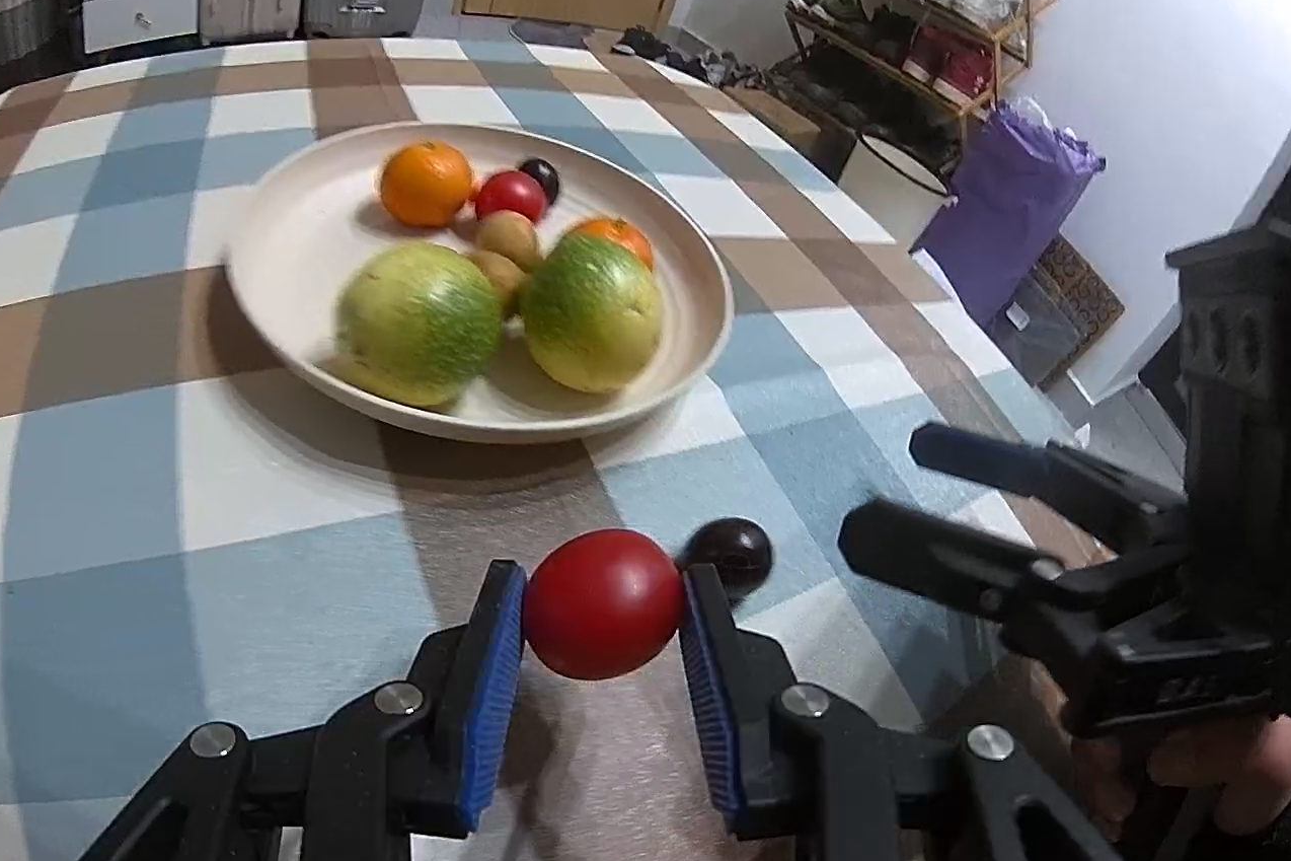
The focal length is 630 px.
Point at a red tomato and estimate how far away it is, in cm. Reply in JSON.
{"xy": [605, 596], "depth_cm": 11.2}
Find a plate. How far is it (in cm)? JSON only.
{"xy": [317, 221], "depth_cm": 23.4}
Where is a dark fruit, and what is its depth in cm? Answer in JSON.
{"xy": [734, 546], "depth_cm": 17.4}
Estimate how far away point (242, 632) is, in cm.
13.5
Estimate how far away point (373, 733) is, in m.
0.07
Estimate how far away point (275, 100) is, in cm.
31.5
